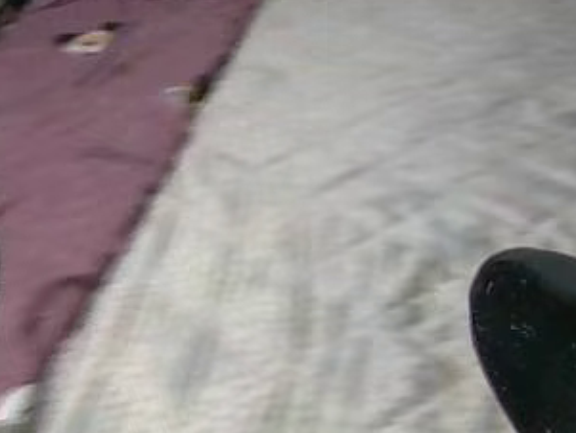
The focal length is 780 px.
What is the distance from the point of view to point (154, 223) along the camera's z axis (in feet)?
2.66

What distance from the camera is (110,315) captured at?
27.01 inches

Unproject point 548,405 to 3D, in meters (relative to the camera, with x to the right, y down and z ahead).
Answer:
(0.028, 0.021, 0.090)

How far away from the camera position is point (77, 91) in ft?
3.52

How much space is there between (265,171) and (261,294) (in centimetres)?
22.1

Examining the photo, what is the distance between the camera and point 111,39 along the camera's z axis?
4.017 feet

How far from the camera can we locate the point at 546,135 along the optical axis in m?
0.90

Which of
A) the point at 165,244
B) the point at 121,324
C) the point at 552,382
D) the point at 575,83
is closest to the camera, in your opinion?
the point at 552,382

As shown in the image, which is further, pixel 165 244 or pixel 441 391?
pixel 165 244

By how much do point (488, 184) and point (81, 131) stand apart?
0.49 metres

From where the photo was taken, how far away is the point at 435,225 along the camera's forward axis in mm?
768

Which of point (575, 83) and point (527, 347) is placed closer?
point (527, 347)

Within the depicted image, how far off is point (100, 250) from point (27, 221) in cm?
10.7

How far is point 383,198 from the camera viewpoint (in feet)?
2.68

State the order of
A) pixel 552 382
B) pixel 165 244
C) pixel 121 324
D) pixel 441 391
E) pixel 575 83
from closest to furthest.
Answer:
1. pixel 552 382
2. pixel 441 391
3. pixel 121 324
4. pixel 165 244
5. pixel 575 83

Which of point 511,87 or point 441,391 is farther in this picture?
point 511,87

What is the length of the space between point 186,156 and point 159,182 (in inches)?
2.77

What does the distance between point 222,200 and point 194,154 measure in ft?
0.39

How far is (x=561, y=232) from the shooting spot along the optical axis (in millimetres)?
742

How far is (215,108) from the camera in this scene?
1042 mm

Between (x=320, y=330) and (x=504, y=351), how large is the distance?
1.820 ft

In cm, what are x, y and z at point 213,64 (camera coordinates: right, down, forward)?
(-11.0, -22.1, 112.3)

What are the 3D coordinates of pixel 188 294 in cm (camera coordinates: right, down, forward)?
(-9.2, 7.1, 70.5)
